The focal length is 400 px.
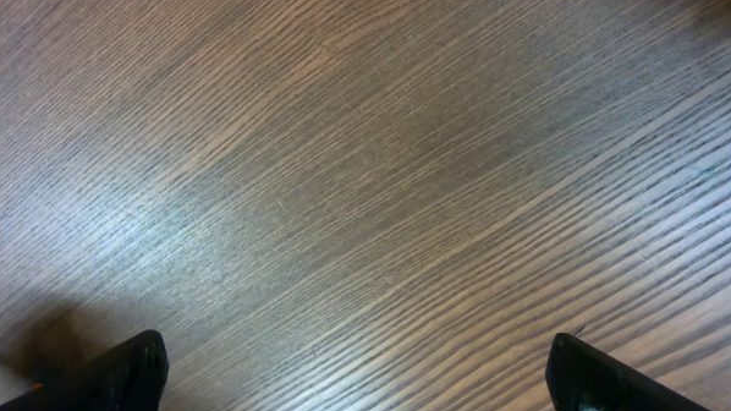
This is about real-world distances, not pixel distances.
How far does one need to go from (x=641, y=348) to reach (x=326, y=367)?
0.187 m

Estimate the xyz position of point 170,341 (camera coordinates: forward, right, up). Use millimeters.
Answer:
(244, -122, -85)

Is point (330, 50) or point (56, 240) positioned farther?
point (56, 240)

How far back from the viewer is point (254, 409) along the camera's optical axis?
0.826 ft

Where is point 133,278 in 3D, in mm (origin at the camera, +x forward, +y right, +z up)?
(236, -141, -44)

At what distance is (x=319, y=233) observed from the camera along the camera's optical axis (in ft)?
0.743

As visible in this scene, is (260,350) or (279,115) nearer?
(279,115)

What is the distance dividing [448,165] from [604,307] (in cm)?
12.4

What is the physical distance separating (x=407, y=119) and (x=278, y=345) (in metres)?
0.155

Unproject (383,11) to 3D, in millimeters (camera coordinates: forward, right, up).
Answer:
(202, 9, 99)

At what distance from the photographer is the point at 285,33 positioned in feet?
0.674

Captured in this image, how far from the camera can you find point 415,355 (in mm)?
240

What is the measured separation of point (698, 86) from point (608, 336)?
0.144m

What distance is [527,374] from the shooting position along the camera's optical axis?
0.241m

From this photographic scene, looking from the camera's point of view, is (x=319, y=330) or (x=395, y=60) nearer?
(x=395, y=60)

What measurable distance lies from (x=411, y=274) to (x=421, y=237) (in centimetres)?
2.3

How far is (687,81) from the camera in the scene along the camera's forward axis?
0.670 ft

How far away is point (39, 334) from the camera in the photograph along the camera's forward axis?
0.246m

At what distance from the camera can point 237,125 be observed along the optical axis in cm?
21.6

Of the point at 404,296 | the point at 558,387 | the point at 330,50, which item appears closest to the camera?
the point at 558,387

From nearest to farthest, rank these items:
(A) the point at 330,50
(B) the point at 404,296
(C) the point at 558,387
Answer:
(C) the point at 558,387, (A) the point at 330,50, (B) the point at 404,296

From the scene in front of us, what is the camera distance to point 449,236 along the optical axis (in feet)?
0.737

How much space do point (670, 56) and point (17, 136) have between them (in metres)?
0.356
